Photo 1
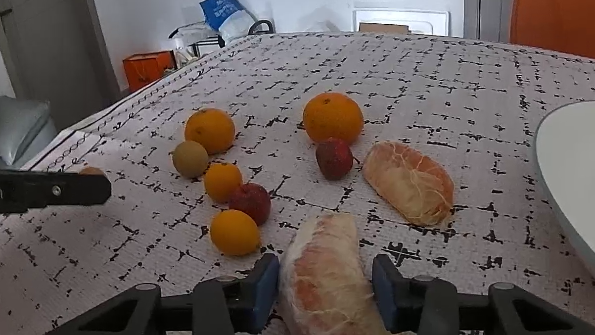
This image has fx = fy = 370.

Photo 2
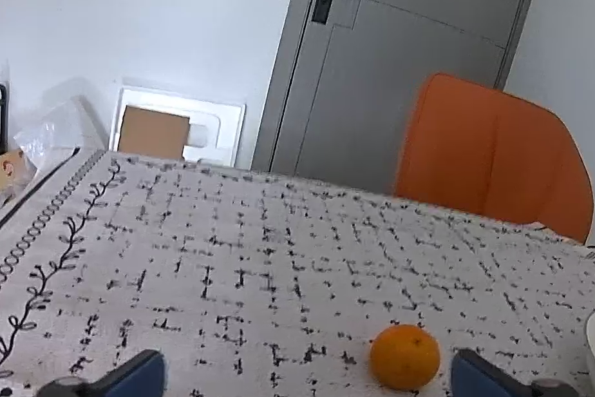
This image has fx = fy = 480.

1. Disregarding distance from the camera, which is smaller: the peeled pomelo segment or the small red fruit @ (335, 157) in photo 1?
small red fruit
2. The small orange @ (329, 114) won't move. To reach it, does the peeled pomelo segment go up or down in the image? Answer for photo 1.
up
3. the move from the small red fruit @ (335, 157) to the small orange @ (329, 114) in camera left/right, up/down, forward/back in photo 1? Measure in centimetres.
left by 0.3, up by 3.0, forward by 2.3
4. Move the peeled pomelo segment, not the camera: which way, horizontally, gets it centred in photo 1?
left
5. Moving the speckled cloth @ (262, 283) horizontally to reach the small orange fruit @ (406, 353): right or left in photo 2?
right
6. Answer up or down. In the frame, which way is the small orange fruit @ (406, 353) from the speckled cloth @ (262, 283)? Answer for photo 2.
down
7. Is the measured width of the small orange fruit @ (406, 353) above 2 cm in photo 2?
yes
